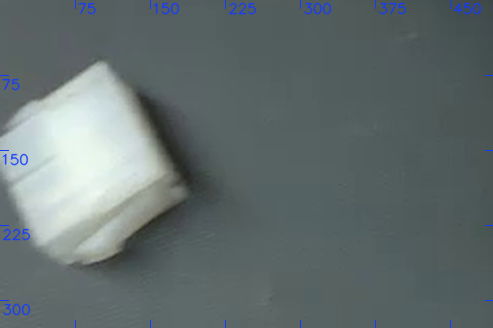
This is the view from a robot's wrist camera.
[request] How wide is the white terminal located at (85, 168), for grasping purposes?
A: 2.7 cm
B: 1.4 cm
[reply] A
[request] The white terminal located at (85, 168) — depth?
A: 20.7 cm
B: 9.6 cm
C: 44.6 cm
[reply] A
